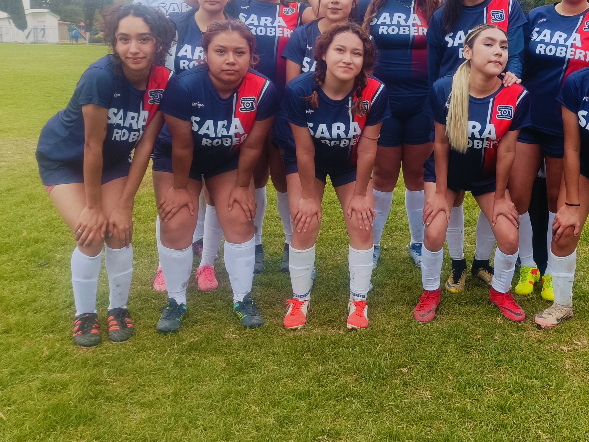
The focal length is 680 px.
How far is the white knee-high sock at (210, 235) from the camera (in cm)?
336.4
